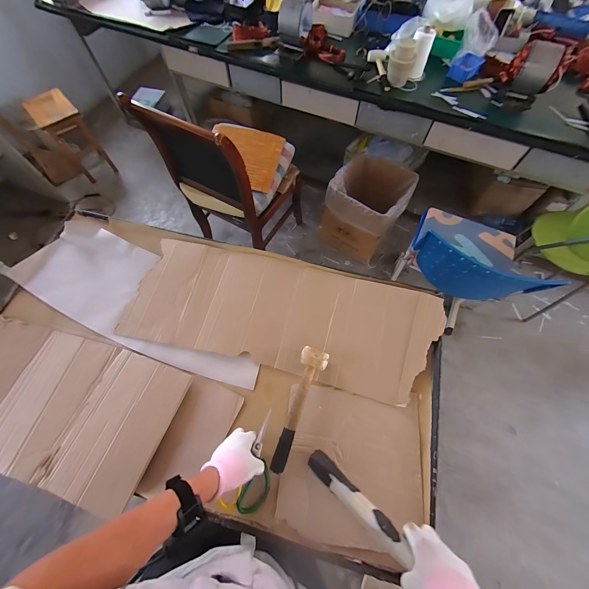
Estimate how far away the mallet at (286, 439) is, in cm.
59.2
